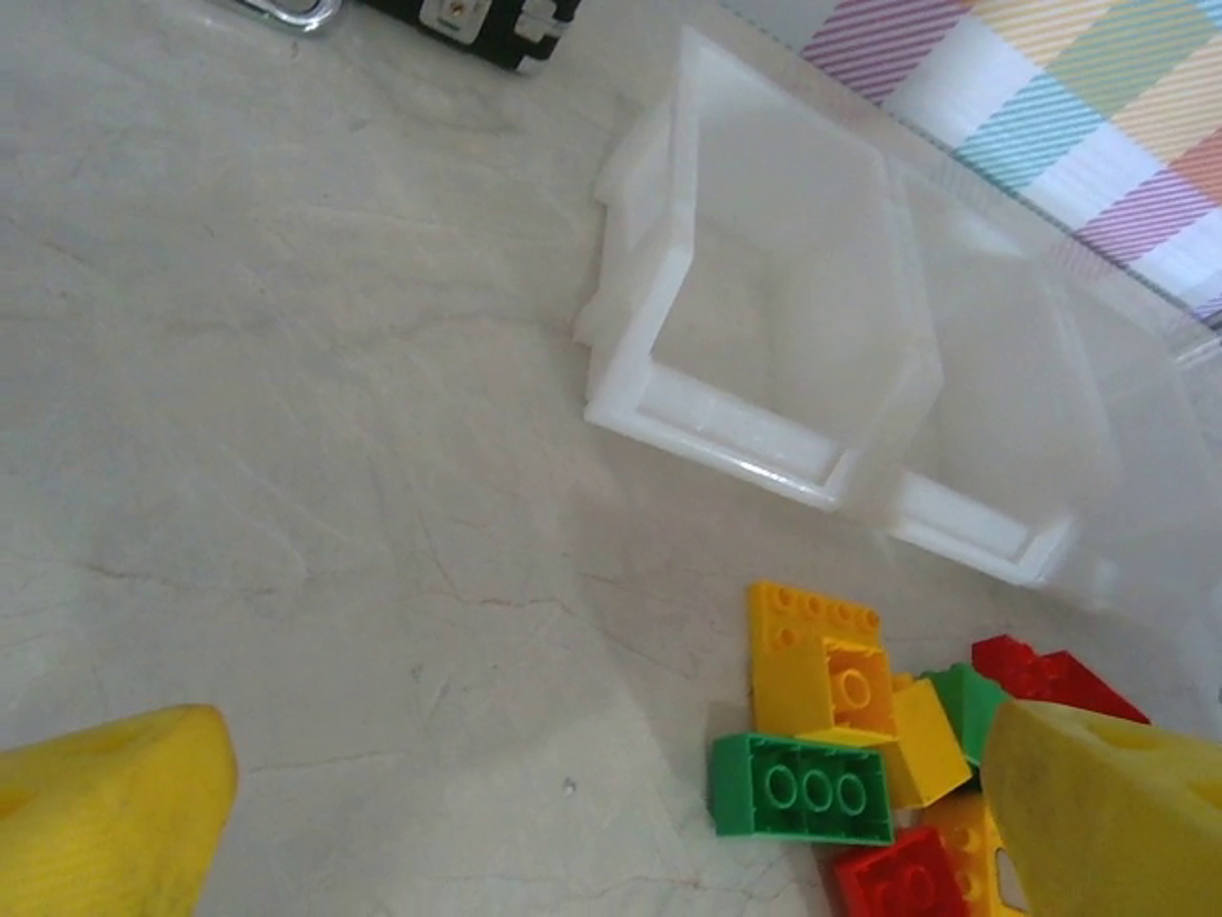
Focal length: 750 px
Prompt: Edge to edge, how wide is the green brick @ column 778, row 788?
[A] 3 cm
[B] 5 cm
Response: A

